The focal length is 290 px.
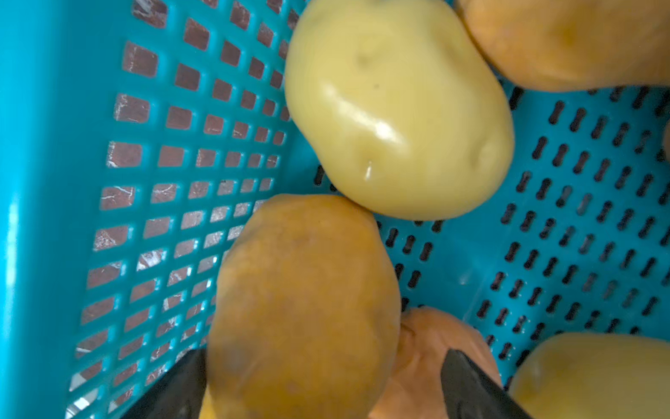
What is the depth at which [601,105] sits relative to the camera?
4.89 inches

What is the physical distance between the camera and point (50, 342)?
0.224ft

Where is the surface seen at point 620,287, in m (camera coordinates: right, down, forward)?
(0.129, 0.033, 0.138)

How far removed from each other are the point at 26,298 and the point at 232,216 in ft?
0.219

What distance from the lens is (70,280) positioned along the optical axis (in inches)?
2.62

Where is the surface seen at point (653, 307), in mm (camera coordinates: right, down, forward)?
(144, 41, 139)

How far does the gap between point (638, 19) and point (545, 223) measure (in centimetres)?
8.6

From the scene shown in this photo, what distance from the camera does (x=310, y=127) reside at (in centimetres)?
10.0

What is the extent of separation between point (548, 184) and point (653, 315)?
0.240ft

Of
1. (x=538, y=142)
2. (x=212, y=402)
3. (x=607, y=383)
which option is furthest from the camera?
(x=538, y=142)

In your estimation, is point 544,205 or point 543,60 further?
point 544,205

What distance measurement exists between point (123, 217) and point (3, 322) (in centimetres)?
3.0

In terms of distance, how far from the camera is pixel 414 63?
0.087m

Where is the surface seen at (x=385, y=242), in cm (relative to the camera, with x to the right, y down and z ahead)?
(2.5, 1.5, 14.7)

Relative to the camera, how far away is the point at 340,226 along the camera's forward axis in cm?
10.2

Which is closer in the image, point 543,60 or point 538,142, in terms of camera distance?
point 543,60

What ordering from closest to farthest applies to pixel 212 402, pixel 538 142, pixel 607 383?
pixel 212 402
pixel 607 383
pixel 538 142

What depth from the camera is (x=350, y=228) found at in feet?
0.339

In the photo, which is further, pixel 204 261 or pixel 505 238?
pixel 505 238

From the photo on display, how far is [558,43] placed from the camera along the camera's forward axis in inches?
3.35

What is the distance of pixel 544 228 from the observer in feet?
0.461

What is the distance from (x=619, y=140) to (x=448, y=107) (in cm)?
9.5

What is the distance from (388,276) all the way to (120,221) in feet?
0.273
